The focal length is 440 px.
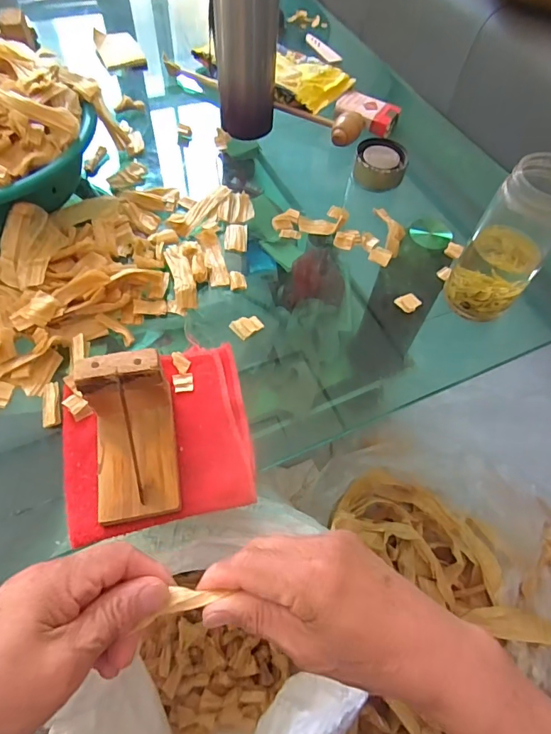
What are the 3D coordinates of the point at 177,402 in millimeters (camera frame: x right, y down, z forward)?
(-88, 32, 391)

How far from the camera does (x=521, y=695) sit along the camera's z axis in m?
0.223

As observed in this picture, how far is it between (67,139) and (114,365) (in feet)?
0.920

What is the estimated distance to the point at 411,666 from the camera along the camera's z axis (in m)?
0.219

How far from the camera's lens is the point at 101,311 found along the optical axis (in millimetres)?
430

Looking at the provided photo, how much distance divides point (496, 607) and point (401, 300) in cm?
51.2

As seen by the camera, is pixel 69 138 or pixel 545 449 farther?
pixel 545 449

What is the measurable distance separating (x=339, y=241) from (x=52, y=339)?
1.048 ft

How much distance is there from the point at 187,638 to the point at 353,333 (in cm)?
50.5

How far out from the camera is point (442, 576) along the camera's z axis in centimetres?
66.2

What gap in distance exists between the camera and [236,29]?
506mm

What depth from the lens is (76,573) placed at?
0.753ft

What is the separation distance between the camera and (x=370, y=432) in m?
0.804

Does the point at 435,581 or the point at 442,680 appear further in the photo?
the point at 435,581

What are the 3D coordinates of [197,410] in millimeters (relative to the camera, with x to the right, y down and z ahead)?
(-69, 39, 390)

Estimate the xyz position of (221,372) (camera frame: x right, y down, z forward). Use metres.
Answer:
(-0.050, 0.005, 0.408)

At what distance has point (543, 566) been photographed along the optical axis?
2.323 feet

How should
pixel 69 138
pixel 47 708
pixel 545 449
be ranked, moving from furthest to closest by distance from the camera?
1. pixel 545 449
2. pixel 69 138
3. pixel 47 708

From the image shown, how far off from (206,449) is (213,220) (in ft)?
0.921

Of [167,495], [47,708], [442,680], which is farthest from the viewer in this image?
[167,495]

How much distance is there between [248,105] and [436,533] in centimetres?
70.4

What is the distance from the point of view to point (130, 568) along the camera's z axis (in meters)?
0.253

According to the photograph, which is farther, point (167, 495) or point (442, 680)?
point (167, 495)
